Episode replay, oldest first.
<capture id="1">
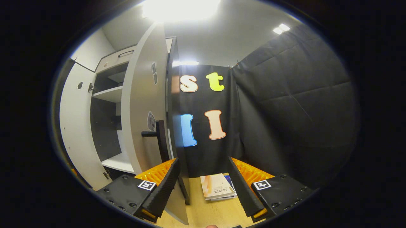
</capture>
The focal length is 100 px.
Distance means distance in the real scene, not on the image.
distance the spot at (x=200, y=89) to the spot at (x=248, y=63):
60.5 cm
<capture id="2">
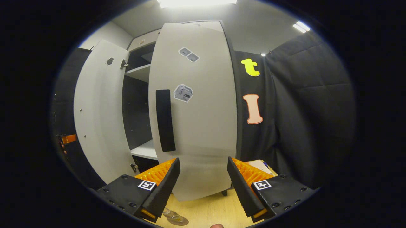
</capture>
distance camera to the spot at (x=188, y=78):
29.1 cm
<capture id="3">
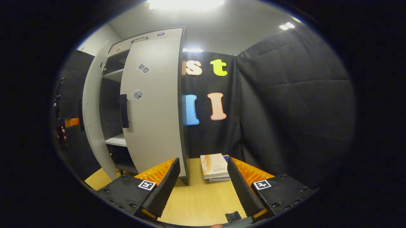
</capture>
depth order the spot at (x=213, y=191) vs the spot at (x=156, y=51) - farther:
The spot at (x=213, y=191)
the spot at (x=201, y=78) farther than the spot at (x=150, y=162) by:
59.9 cm
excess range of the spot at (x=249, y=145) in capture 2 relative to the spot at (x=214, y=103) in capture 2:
59.6 cm
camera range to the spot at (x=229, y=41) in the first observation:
92.5 cm
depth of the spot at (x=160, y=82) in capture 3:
36.9 cm
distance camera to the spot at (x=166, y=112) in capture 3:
39.1 cm
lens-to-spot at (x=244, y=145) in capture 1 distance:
92.3 cm
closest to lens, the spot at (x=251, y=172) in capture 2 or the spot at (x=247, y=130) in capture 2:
The spot at (x=251, y=172) in capture 2
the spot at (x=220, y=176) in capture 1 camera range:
66.0 cm
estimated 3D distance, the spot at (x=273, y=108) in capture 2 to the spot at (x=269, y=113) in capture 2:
7.8 cm
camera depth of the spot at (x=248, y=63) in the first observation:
83.8 cm
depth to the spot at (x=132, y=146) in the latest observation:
36.7 cm
